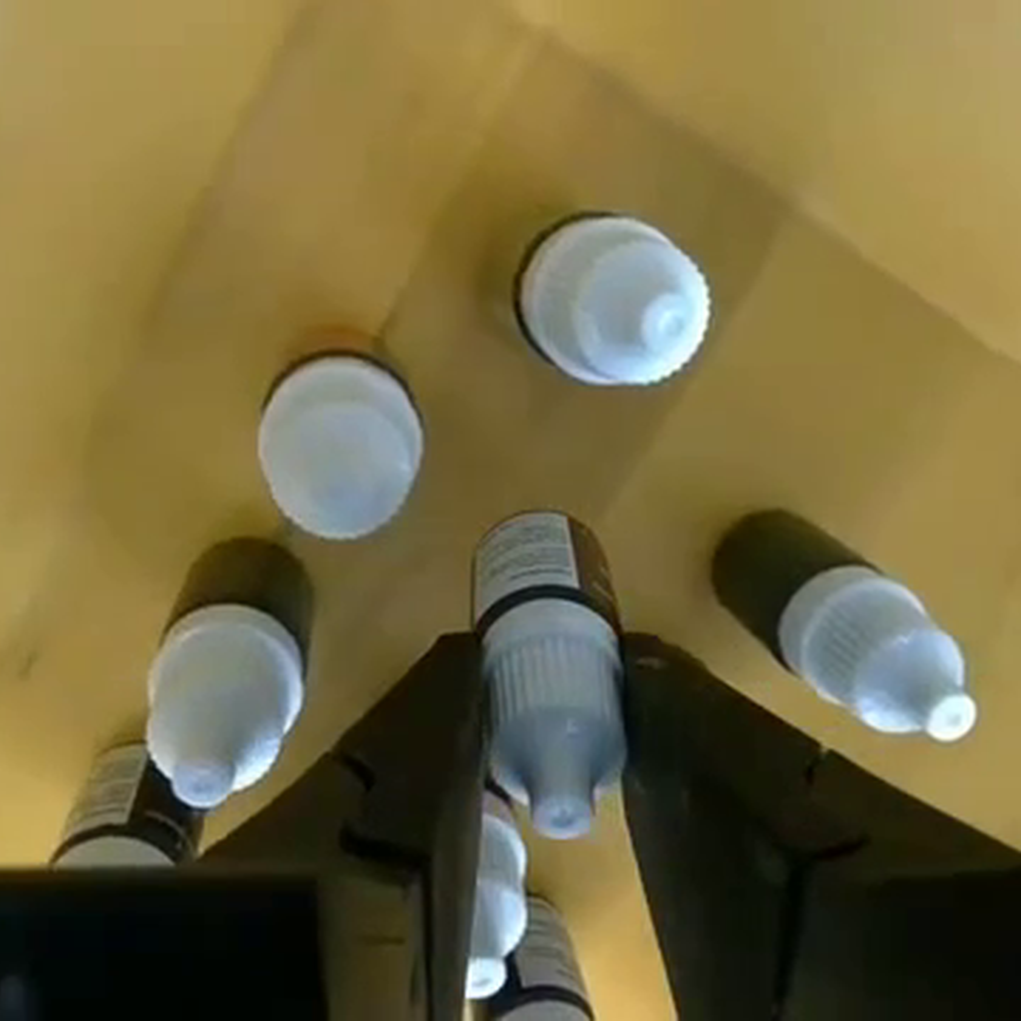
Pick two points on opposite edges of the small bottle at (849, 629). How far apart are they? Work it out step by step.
Actual size ~ 1.6 cm
Endpoints: (809, 681), (889, 579)
Size in the image = sqrt((889 - 809)**2 + (681 - 579)**2) = 130 px
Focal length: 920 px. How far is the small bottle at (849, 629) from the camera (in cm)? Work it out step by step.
Depth = focal length * actual size / size in the image = 920 * 1.6 / 130 = 11.3 cm
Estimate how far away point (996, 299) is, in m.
0.141
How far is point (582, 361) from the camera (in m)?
0.095
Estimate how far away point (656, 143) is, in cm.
12.5
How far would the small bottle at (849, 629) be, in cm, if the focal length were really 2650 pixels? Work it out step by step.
Depth = focal length * actual size / size in the image = 2650 * 1.6 / 130 = 32.6 cm
